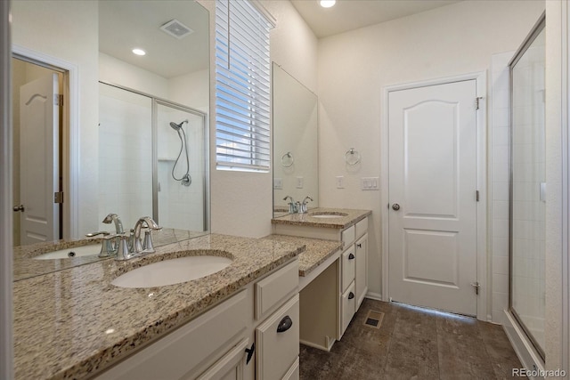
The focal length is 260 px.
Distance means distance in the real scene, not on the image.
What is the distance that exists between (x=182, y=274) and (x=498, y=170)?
8.00ft

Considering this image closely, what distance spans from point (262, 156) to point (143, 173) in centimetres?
95

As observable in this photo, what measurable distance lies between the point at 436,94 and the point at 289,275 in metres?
2.22

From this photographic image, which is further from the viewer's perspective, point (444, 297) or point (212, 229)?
point (444, 297)

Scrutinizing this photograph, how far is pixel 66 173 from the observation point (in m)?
0.84

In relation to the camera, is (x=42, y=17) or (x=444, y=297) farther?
(x=444, y=297)

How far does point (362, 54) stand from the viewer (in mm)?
2680

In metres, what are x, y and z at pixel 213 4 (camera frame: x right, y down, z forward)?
(-0.40, -1.03, 1.47)

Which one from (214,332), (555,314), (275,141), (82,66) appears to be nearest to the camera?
(214,332)

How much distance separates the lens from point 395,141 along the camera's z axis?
2.51 m

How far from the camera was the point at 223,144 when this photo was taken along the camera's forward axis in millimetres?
1559

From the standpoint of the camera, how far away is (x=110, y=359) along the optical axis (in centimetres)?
44

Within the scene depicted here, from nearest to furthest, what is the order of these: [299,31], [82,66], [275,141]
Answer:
[82,66]
[275,141]
[299,31]

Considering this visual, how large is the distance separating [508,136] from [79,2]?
2.75m

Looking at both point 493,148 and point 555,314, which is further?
point 493,148

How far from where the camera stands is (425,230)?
2410 mm

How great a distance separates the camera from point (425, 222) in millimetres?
2406

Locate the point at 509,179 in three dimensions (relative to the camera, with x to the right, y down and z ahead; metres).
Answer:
(1.78, -0.08, 2.10)

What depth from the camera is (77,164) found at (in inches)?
34.0

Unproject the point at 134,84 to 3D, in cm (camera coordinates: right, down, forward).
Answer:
(-61, -43, 108)

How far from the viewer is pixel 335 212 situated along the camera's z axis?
2482mm

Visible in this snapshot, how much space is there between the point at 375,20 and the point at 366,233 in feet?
6.77

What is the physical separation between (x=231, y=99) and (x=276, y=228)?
996mm
